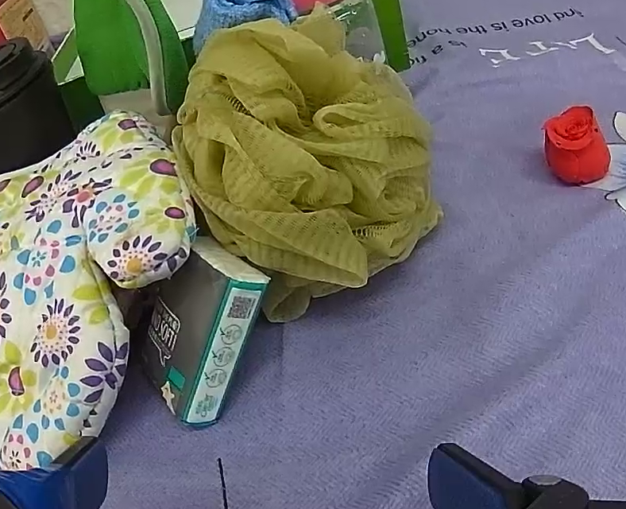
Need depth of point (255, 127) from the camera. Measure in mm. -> 205 mm
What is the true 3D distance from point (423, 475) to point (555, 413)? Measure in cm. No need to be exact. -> 5 cm
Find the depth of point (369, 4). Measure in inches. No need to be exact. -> 12 in
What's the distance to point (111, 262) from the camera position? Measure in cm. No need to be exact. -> 20 cm
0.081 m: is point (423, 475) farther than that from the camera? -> yep
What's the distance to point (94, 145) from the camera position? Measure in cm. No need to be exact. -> 28 cm
